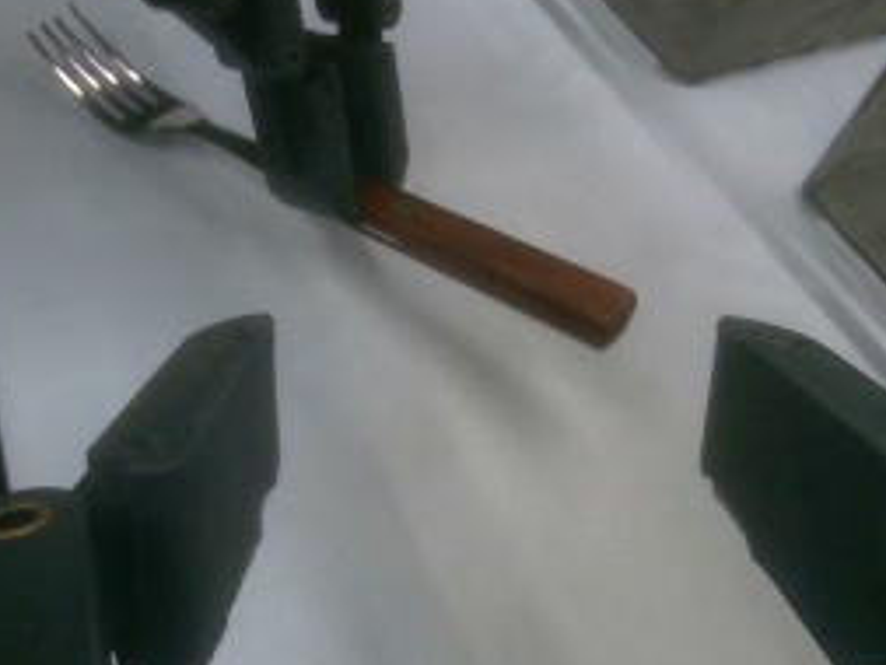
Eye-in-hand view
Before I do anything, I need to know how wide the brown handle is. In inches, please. around 0.6 inches
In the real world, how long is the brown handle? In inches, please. around 2.8 inches
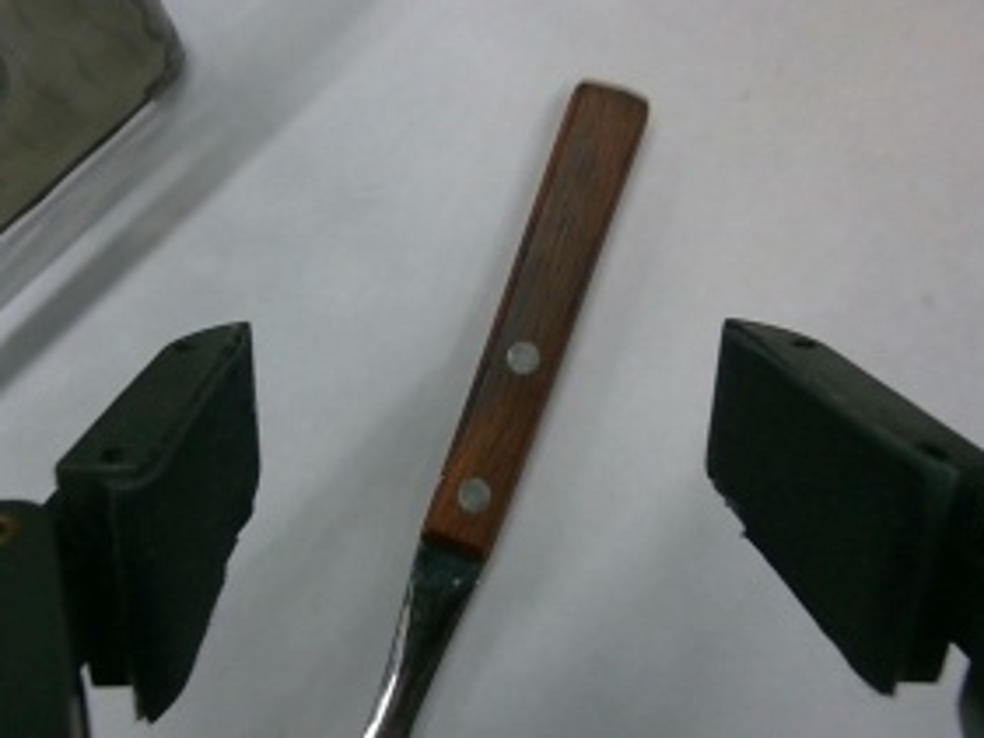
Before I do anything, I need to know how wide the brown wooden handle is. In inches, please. around 0.5 inches
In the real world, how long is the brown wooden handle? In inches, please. around 3.7 inches
